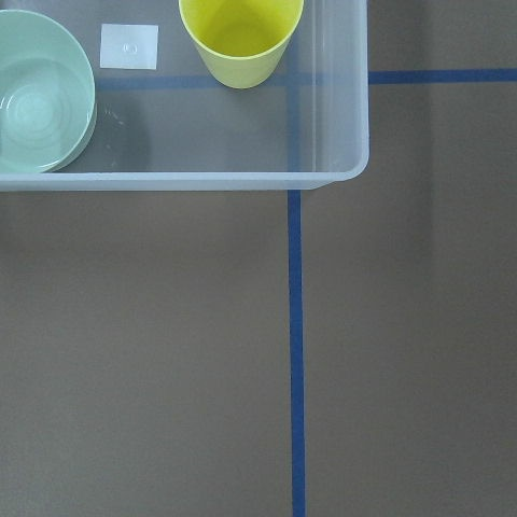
What would you say the width of the small white sticker is? I need it in millimeters. Around 45mm, I'd say.
I need the actual distance from the small white sticker seen at (129, 45) to the box seen at (150, 181), not the on-screen one. I need it in millimeters. Roughly 149mm in a straight line.
How far is the pale green bowl seen at (12, 91) from the yellow cup seen at (240, 41)? I need it in millimeters. approx 182mm
